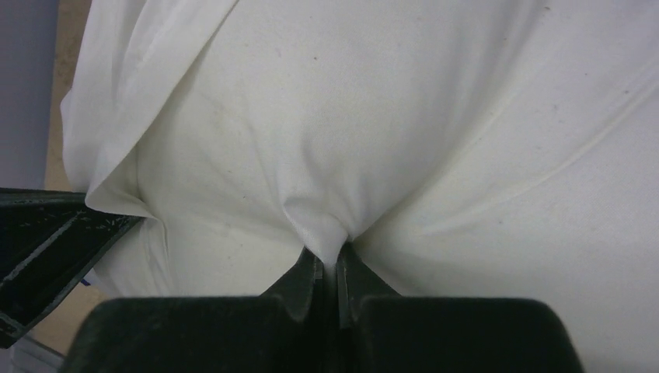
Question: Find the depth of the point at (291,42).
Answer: 136 millimeters

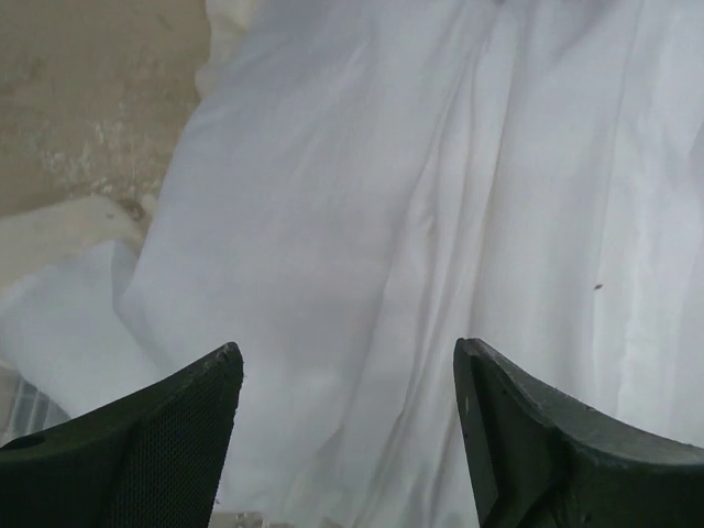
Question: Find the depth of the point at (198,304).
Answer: 239 millimeters

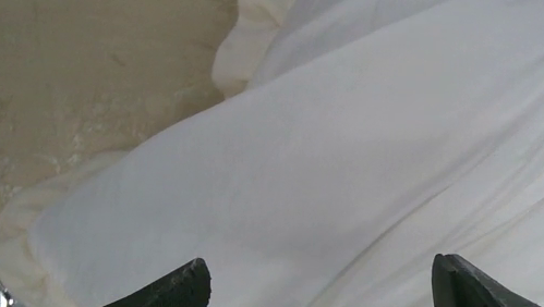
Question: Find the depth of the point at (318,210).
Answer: 224 millimeters

